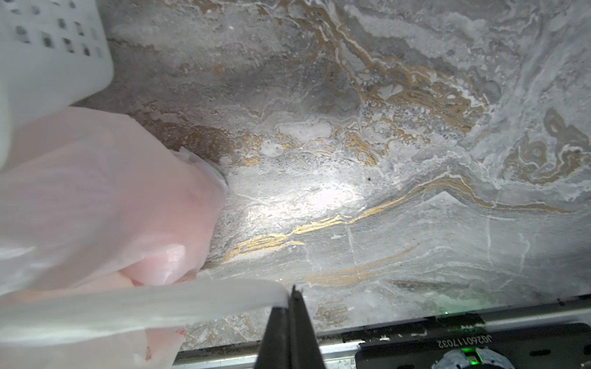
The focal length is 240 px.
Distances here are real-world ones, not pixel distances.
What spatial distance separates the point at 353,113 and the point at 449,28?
0.079 m

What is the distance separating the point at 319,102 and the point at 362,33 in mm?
51

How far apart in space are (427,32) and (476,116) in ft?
0.218

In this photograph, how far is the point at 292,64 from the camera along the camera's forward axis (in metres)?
0.164

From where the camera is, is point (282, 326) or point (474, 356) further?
point (474, 356)

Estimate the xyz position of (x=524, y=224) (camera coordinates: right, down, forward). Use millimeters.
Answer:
(183, 29, 195)

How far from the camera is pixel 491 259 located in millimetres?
205

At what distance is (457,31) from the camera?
6.05 inches

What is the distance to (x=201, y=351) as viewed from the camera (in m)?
0.268

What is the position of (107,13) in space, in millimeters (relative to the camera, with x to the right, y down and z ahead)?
(-131, -112, 156)

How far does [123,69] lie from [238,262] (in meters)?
0.171

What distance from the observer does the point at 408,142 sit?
0.585ft

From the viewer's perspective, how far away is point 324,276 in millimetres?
220

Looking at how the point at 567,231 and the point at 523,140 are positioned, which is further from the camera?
the point at 567,231

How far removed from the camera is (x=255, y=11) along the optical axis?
15.4cm

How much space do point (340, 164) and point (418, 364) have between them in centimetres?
19.8

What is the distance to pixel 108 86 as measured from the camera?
0.174 m

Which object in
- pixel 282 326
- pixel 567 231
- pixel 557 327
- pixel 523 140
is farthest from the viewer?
pixel 557 327

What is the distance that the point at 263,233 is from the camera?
20.9 centimetres

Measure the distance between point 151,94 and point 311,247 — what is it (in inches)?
6.78

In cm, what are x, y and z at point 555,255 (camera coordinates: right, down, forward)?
(21.2, 5.4, 20.0)

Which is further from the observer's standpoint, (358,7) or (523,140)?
(523,140)

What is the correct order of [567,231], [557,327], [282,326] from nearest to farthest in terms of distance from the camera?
[282,326] → [567,231] → [557,327]
